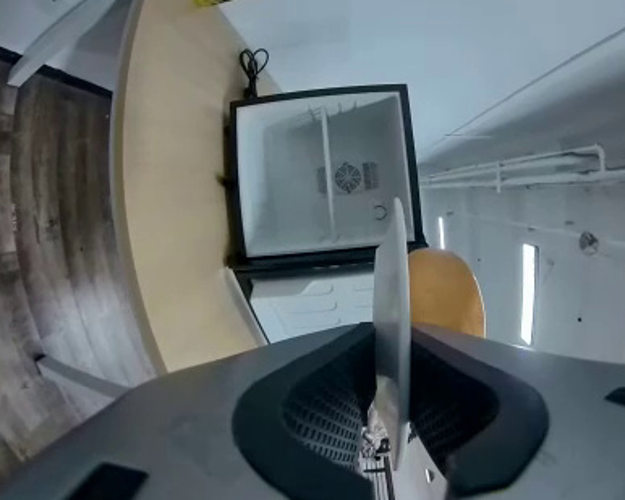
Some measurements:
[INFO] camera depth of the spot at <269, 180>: 75.6 centimetres
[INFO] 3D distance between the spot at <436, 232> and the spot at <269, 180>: 458.6 centimetres
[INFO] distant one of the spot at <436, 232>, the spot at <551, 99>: the spot at <436, 232>
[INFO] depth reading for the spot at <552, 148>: 154.6 centimetres
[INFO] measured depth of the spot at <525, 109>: 107.6 centimetres
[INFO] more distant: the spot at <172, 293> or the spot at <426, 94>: the spot at <426, 94>
